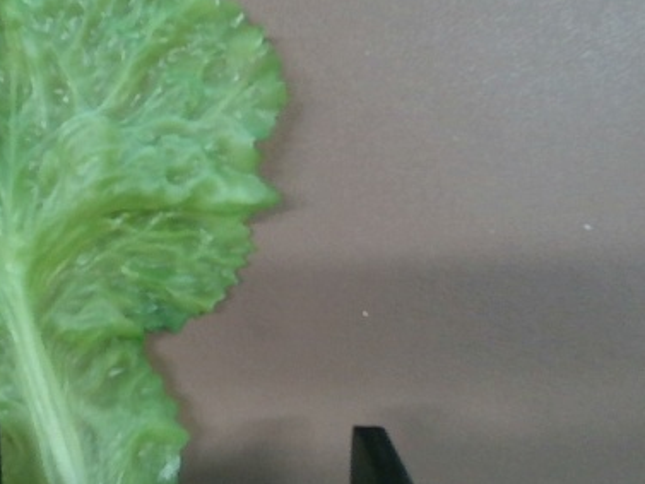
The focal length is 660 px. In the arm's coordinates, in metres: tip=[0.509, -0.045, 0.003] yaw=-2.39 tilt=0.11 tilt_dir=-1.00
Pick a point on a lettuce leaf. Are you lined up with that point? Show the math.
Lettuce leaf: pixel (31, 221)
Where the gripper would land: (181, 443)
Offset right in the picture: about -0.032 m
Offset up in the picture: about 0.057 m
Picture right, in the arm's axes = (cos(yaw), sin(yaw)) = (cos(-2.39), sin(-2.39)) = (-0.731, -0.683)
Picture up, in the arm's axes = (-sin(yaw), cos(yaw)) = (0.683, -0.731)
Move = offset right * picture right + offset up * picture up = -0.032 * (-0.731, -0.683) + 0.057 * (0.683, -0.731) = (0.062, -0.020) m
Target = tip + move = (0.509, -0.045) + (0.062, -0.020) = (0.571, -0.065) m
Distance to move = sqrt(0.062^2 + (-0.020)^2) = 0.065 m
Lined up (within 0.02 m)? 0.065 >= 0.02, so no
